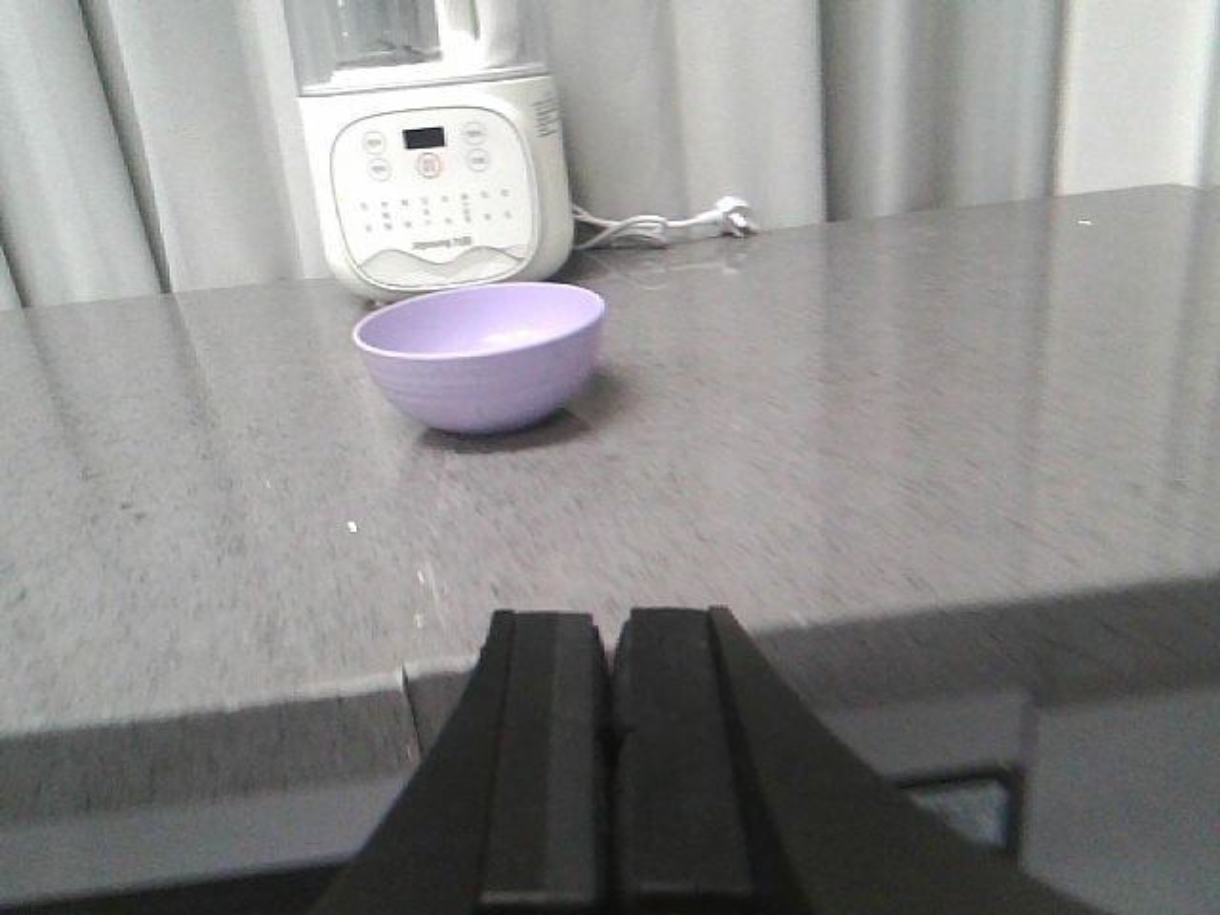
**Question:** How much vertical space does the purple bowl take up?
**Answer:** Its top is 58 mm up.

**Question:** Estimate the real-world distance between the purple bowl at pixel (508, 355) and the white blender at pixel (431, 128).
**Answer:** About 312 mm apart.

